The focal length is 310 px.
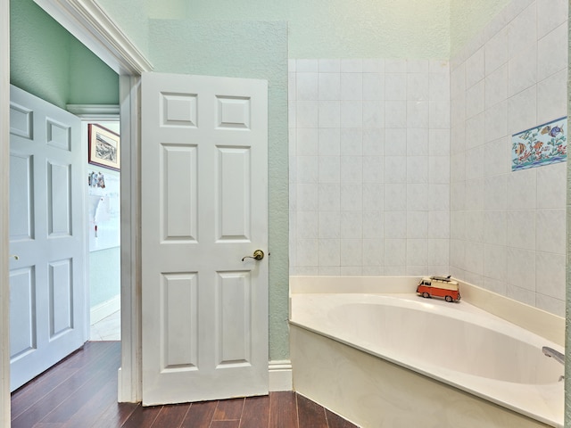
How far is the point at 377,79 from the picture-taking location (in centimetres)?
252

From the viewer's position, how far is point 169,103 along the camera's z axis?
5.95 ft

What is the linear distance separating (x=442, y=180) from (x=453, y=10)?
1374 millimetres

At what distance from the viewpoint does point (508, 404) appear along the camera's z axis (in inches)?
44.4

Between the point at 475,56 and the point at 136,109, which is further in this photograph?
the point at 475,56

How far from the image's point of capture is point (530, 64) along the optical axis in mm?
1702

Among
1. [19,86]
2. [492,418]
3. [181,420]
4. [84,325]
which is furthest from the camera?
[84,325]

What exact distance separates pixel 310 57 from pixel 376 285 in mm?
1965

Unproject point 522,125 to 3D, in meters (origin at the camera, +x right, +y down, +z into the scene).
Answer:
(1.36, -0.51, 1.77)

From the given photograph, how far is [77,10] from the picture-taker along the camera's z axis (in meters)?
1.21

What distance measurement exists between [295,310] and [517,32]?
2.19m

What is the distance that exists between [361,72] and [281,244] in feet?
5.25

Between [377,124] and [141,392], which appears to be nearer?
[141,392]

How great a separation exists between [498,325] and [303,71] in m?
2.25

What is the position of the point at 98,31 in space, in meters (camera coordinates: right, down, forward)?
(-0.83, -0.81, 1.37)

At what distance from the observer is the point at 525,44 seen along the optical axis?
1.75m

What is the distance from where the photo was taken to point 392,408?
148 cm

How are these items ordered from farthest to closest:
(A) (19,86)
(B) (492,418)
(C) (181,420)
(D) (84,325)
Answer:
(D) (84,325) > (A) (19,86) > (C) (181,420) > (B) (492,418)

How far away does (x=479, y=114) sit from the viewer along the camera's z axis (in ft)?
7.03

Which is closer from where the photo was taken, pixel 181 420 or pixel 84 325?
pixel 181 420

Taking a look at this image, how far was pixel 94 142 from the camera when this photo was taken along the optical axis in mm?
3350

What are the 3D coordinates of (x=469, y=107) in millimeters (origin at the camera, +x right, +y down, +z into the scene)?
(1349, -781, 2254)

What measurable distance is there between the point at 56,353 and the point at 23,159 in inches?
57.2
